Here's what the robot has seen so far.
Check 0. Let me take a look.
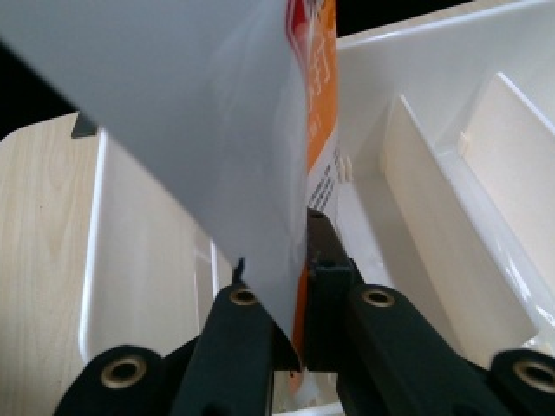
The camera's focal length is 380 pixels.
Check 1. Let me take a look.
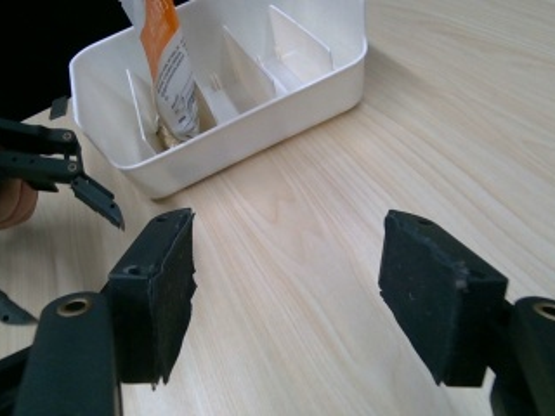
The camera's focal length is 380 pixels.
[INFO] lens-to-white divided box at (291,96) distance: 0.29 meters
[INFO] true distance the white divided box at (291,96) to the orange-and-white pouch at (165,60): 0.10 meters
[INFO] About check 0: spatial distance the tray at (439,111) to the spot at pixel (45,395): 0.27 meters
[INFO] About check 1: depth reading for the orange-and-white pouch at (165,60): 0.28 meters
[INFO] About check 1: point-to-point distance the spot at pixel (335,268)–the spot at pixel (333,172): 0.08 meters
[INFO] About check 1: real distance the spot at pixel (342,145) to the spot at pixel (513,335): 0.26 meters
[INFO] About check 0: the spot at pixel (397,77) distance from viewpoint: 0.19 meters
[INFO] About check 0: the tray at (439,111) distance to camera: 0.22 meters
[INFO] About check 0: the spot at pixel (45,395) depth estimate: 0.19 meters
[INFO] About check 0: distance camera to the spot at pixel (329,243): 0.09 meters
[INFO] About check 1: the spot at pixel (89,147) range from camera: 0.40 meters
